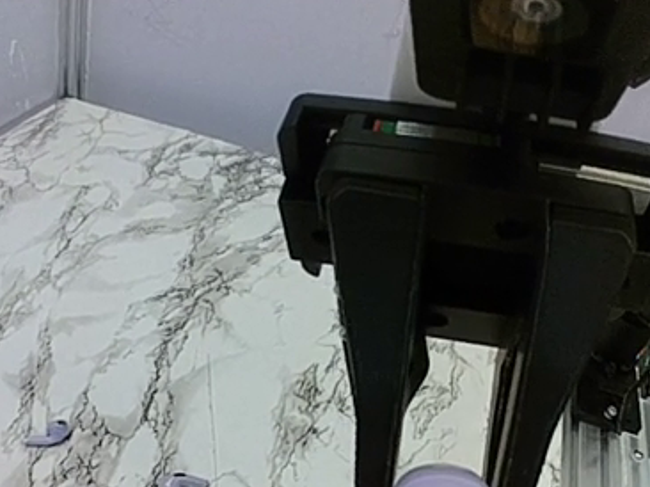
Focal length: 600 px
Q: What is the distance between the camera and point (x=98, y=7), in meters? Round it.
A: 0.77 m
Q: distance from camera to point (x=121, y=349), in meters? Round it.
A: 0.45 m
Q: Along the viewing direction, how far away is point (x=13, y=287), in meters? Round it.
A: 0.48 m
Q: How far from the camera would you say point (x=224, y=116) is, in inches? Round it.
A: 31 in
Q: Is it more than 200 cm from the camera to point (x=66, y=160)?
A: no
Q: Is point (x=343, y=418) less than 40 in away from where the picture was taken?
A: yes
